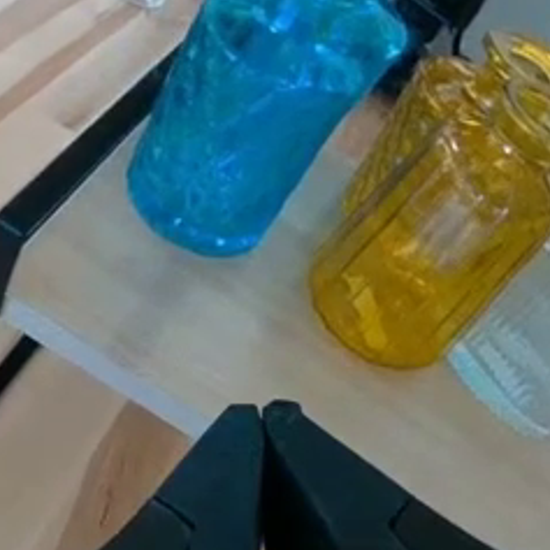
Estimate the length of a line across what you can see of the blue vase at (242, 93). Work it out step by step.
Actual size ≈ 6.3 cm
Endpoints: (181, 47), (319, 150)
Size in the image = √((319 - 181)² + (150 - 47)²) = 172 px
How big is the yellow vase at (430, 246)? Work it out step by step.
Actual size ≈ 11.4 cm
Endpoints: (351, 350), (547, 94)
Size in the image = √((547 - 351)² + (350 - 94)²) = 322 px
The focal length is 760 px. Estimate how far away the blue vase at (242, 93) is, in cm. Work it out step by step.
Distance = focal length · actual size / size in the image = 760 · 6.3 / 172 = 27.8 cm
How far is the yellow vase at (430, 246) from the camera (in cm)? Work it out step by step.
Distance = focal length · actual size / size in the image = 760 · 11.4 / 322 = 26.9 cm
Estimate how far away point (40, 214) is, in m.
0.237
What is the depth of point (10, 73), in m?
0.561
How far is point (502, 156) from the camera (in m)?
0.247
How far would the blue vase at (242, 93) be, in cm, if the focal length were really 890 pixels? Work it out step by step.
Distance = focal length · actual size / size in the image = 890 · 6.3 / 172 = 32.6 cm
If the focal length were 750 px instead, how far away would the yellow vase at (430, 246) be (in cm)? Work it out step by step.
Distance = focal length · actual size / size in the image = 750 · 11.4 / 322 = 26.6 cm
